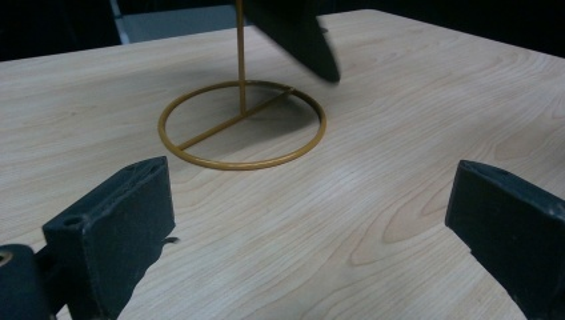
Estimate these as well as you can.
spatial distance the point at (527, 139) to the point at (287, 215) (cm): 24.9
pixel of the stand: (241, 123)
